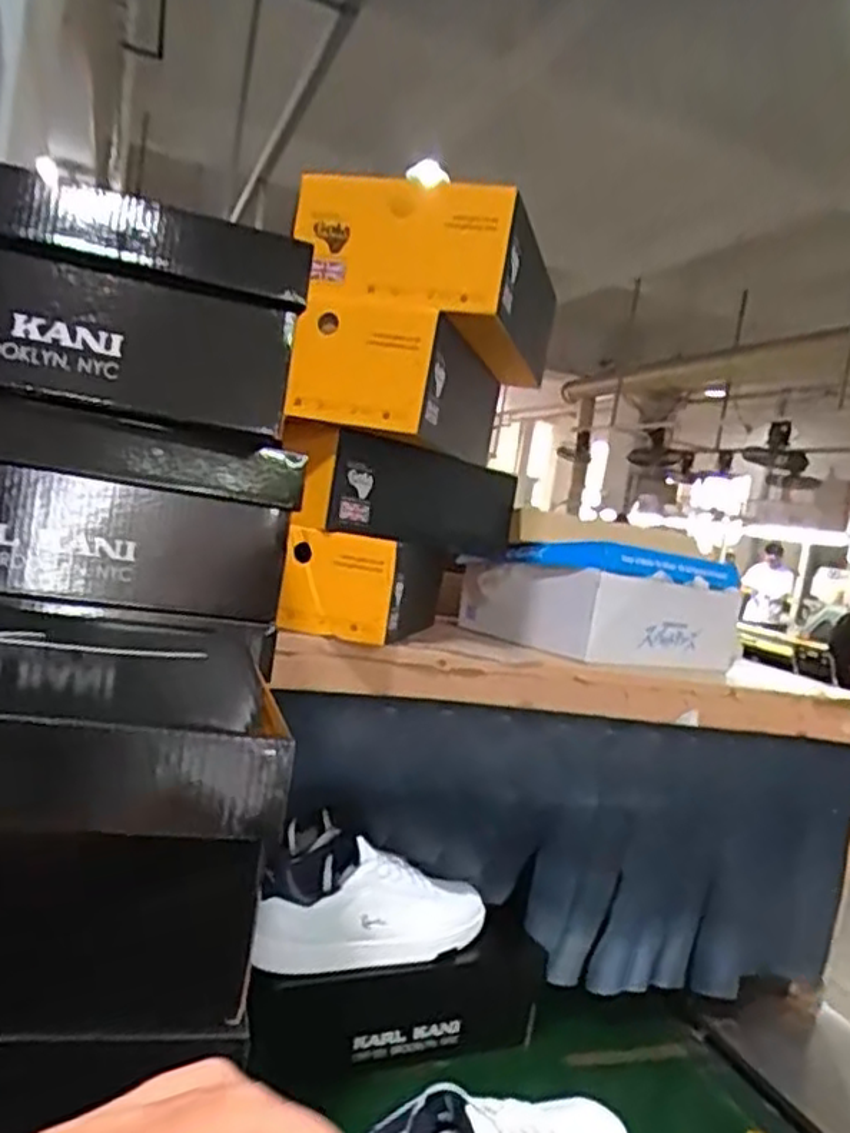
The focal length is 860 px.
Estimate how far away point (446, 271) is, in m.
0.899
